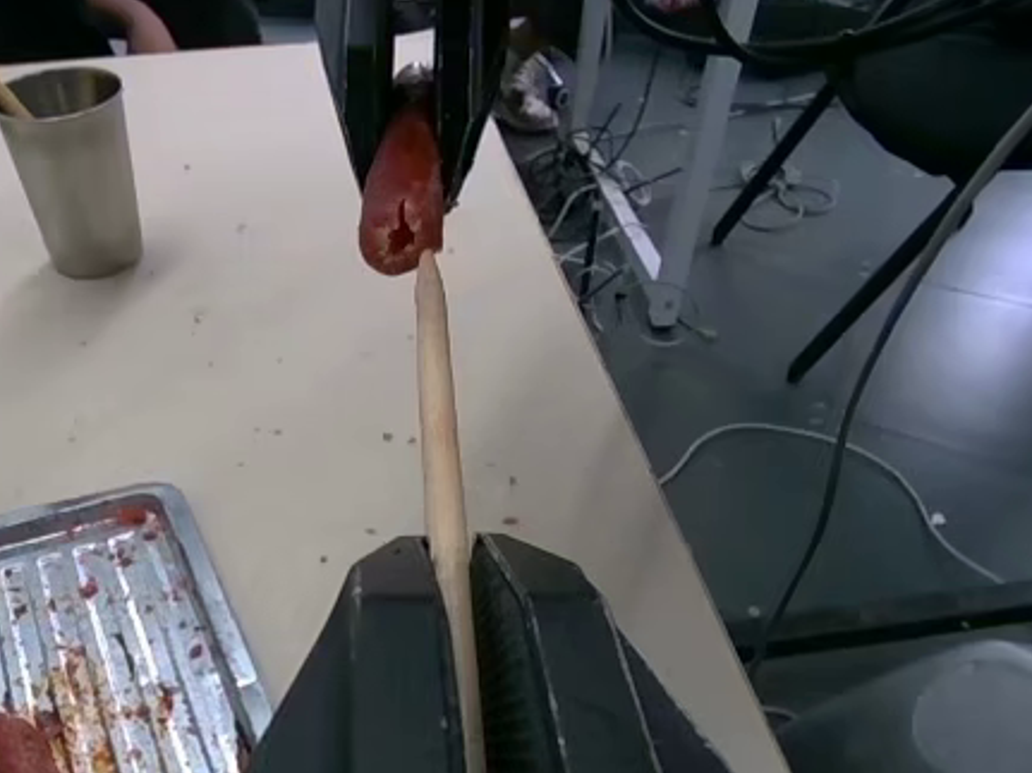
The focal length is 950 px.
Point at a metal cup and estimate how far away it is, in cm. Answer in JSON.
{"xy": [75, 168], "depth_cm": 44.7}
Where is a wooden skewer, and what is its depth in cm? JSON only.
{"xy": [439, 460], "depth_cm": 10.7}
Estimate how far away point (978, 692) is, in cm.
41.8
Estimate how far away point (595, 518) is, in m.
0.356
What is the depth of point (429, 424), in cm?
11.4
